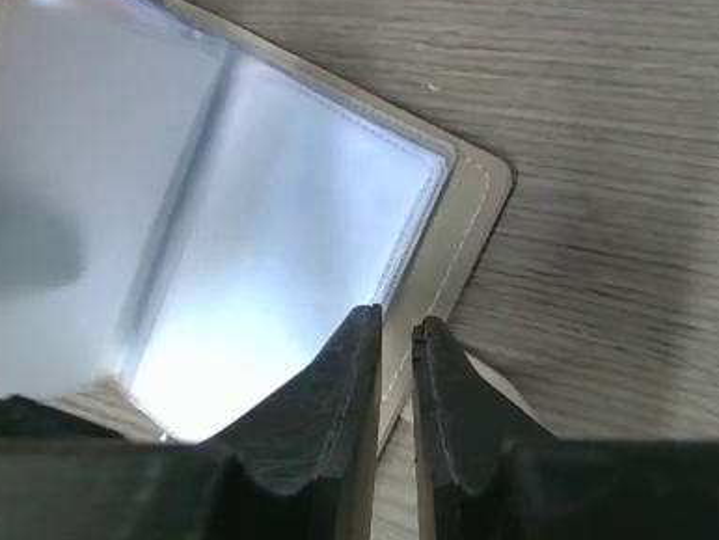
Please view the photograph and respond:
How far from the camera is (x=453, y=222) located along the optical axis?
0.158 metres

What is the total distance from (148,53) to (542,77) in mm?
104

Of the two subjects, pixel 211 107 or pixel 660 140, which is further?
pixel 211 107

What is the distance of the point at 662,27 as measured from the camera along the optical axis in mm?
133

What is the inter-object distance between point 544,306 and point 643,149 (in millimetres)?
37

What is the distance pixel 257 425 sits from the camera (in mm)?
89

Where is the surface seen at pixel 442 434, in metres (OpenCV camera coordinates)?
(0.010, 0.019, 0.086)

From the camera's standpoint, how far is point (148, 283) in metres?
0.191

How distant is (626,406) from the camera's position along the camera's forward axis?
145 millimetres

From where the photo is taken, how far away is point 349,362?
114 mm

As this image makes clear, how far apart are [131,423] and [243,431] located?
13.1cm

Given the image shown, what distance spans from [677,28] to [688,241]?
1.59 inches

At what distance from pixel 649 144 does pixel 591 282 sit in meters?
0.030

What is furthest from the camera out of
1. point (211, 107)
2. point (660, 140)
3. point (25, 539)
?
point (211, 107)

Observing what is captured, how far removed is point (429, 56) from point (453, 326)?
5.9cm

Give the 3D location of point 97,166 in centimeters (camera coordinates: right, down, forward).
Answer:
(-6.9, -2.7, 19.6)

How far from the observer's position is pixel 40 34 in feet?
0.698

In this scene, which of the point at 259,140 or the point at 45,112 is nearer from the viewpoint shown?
the point at 259,140

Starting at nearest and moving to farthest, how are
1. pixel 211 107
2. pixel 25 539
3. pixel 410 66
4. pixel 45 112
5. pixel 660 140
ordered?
pixel 25 539 → pixel 660 140 → pixel 410 66 → pixel 211 107 → pixel 45 112

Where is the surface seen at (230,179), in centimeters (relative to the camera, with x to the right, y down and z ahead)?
(-3.1, -2.2, 18.0)

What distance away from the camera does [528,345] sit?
0.505ft

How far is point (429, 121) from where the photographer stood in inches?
6.24

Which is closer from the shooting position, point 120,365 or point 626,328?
point 626,328
